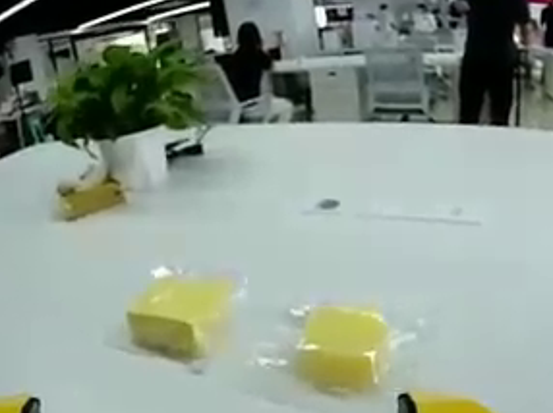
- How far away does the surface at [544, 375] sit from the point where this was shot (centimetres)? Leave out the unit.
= 28.6
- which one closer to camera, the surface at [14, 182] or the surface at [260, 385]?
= surface at [260, 385]
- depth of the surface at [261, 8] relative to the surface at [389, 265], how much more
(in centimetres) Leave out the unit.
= 448.5
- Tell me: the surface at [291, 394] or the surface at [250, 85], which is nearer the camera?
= surface at [291, 394]
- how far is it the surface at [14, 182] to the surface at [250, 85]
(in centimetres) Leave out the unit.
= 225.1
